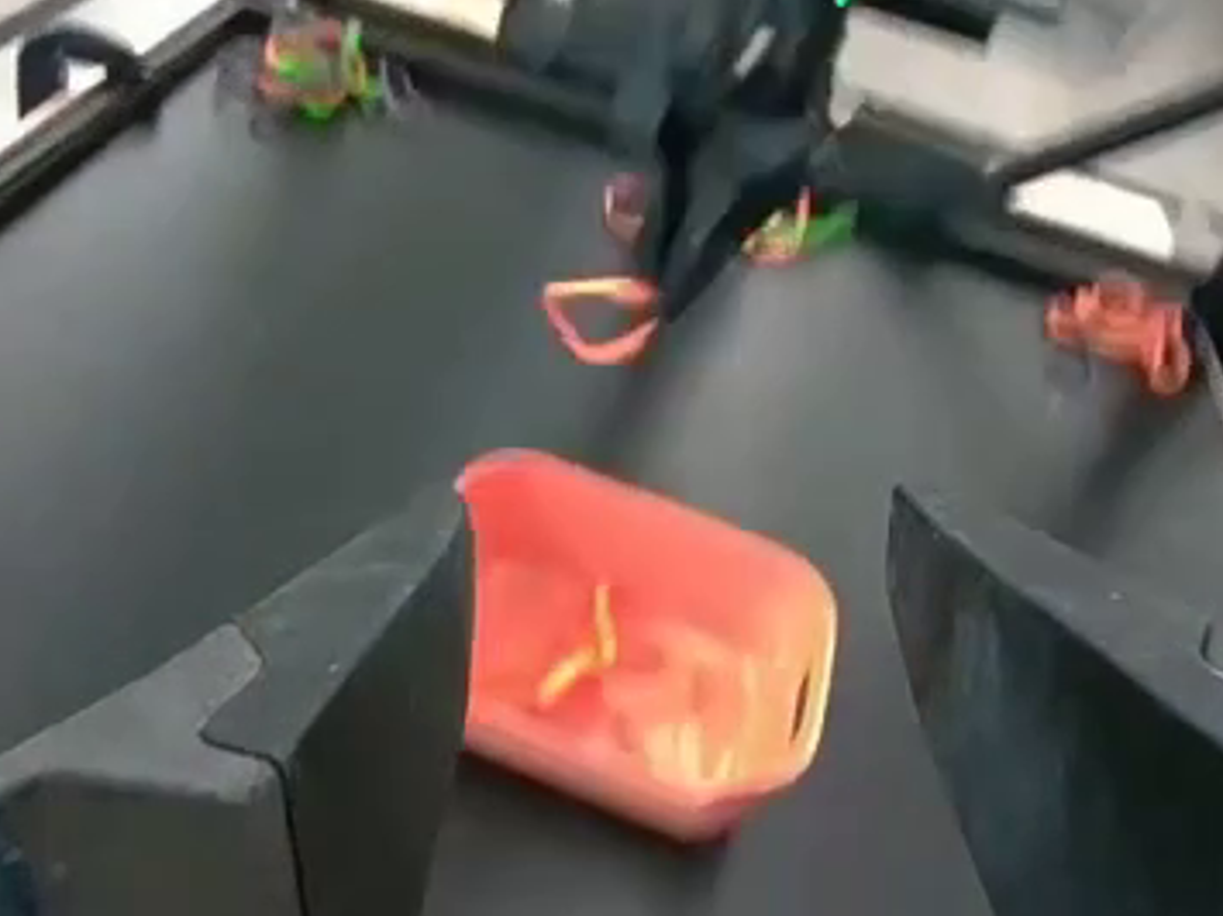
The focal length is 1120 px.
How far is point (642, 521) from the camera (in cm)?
45.3
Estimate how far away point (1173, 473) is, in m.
0.643
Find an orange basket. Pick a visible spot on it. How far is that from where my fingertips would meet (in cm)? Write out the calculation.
Where the fingertips would meet: at (688, 530), depth ≈ 11.0 cm
Orange basket: at (656, 618), depth ≈ 46.7 cm
Forward = object depth − fingertip depth = 46.7 − 11.0 = 35.7 cm
Right of the fingertips ≈ 2.0 cm
Down from the fingertips ≈ 9.9 cm
Straight-line distance = √(forward² + right² + down²) = √(35.7² + 2.0² + 9.9²) = 37.1 cm
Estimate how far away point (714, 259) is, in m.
0.428
